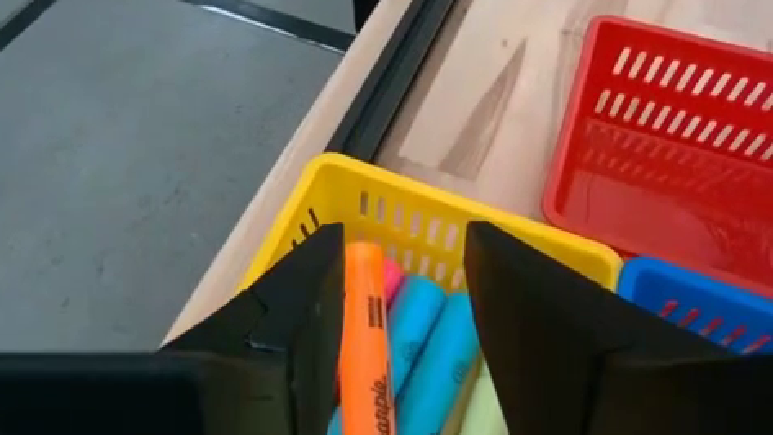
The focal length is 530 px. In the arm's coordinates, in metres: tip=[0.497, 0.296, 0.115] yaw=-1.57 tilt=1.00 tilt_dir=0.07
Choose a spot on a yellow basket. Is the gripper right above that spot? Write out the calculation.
Yellow basket: pixel (327, 192)
Going straight down, the gripper lands at: (417, 375)
Offset right in the image: about -0.031 m
Offset up in the image: about 0.061 m
Image right, in the arm's axes = (cos(yaw), sin(yaw)) = (cos(-1.57), sin(-1.57)) = (0.001, -1.000)
Image up, in the arm's axes = (-sin(yaw), cos(yaw)) = (1.000, 0.001)
Move = offset right * image right + offset up * image up = -0.031 * (0.001, -1.000) + 0.061 * (1.000, 0.001) = (0.061, 0.031) m
Goal = tip + move = (0.497, 0.296) + (0.061, 0.031) = (0.558, 0.327) m
Length of the move = sqrt(0.061^2 + 0.031^2) = 0.068 m
Lined up (within 0.02 m)? 0.068 >= 0.02, so no
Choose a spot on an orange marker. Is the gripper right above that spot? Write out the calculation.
Orange marker: pixel (361, 339)
Going straight down, the gripper lands at: (417, 375)
Offset right in the image: about -0.018 m
Offset up in the image: about 0.009 m
Image right, in the arm's axes = (cos(yaw), sin(yaw)) = (cos(-1.57), sin(-1.57)) = (0.001, -1.000)
Image up, in the arm's axes = (-sin(yaw), cos(yaw)) = (1.000, 0.001)
Move = offset right * image right + offset up * image up = -0.018 * (0.001, -1.000) + 0.009 * (1.000, 0.001) = (0.009, 0.018) m
Goal = tip + move = (0.497, 0.296) + (0.009, 0.018) = (0.506, 0.314) m
Length of the move = sqrt(0.009^2 + 0.018^2) = 0.02012 m
Lined up (within 0.02 m)? 0.02012 >= 0.02, so no
